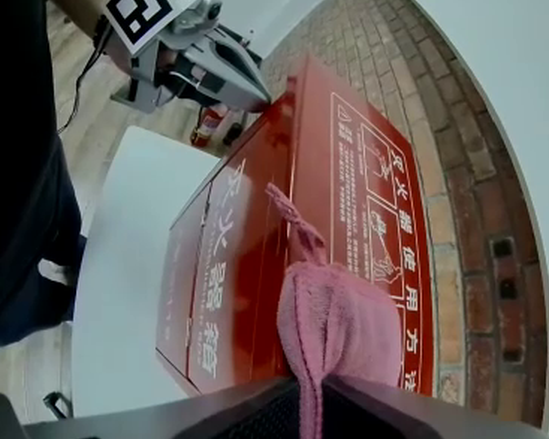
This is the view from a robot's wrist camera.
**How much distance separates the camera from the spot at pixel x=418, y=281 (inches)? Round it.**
About 7 inches from the camera.

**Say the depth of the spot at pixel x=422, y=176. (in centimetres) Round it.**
48 centimetres.

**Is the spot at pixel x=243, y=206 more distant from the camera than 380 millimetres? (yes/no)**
no

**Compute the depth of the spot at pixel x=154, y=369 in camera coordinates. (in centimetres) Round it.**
Roughly 45 centimetres.

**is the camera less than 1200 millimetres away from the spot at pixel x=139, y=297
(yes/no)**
yes

